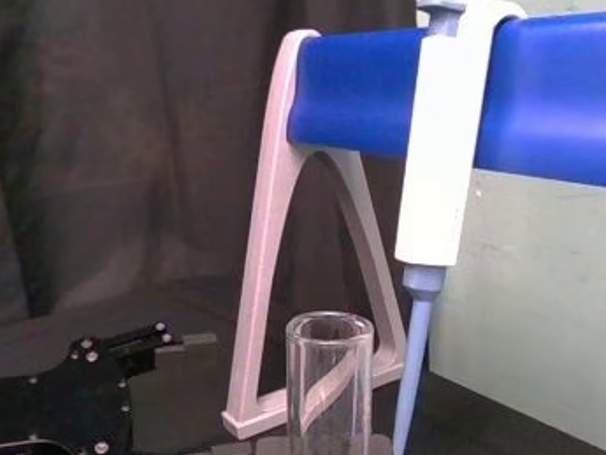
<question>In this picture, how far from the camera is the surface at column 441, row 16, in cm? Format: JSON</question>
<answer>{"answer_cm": 30.3}</answer>
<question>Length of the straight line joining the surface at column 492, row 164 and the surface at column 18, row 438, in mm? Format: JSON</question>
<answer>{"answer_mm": 244}</answer>
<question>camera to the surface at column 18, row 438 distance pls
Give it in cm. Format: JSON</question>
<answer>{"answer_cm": 29.7}</answer>
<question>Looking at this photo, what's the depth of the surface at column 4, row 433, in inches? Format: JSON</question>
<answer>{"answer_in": 11.8}</answer>
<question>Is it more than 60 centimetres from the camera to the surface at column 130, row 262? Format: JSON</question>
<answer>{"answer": true}</answer>
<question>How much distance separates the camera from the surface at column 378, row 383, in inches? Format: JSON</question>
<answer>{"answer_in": 22.3}</answer>
